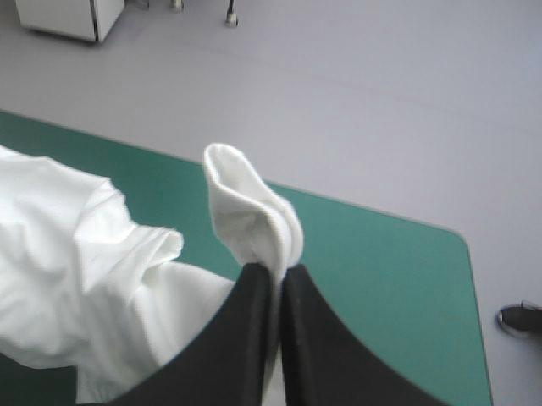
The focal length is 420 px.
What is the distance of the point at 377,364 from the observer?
72 mm

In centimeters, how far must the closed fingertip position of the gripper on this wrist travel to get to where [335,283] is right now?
56.5

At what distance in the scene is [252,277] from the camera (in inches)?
4.21

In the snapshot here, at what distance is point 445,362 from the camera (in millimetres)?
612

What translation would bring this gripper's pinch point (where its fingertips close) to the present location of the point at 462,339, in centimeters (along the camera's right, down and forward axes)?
(29.1, 20.5, 51.9)

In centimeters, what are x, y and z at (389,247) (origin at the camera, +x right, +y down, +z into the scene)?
(20.9, 11.2, 73.3)

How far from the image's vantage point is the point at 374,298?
0.658 metres

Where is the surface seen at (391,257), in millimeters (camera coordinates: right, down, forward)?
(208, 127, 718)

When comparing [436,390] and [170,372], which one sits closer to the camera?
[170,372]

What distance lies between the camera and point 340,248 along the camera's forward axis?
0.712m

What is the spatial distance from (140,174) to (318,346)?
67.4cm

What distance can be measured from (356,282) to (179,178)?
1.119 feet

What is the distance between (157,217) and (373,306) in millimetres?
364

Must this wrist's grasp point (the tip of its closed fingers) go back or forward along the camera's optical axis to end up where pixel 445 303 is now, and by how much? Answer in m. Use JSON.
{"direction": "forward", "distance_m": 0.555}

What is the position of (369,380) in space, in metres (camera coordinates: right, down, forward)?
(0.016, 0.031, 0.066)

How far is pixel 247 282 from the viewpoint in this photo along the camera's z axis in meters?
0.103

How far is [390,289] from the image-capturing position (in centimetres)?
67.5

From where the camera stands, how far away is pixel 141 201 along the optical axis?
0.671 metres

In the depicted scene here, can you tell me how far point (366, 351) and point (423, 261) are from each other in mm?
703

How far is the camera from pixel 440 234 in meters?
0.774

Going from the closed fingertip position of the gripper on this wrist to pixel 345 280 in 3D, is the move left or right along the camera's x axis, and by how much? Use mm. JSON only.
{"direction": "right", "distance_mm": 118}

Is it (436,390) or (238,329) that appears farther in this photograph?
(436,390)

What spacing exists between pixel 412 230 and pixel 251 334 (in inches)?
29.13

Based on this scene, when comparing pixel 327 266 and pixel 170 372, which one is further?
pixel 327 266

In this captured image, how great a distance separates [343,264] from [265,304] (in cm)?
61.3
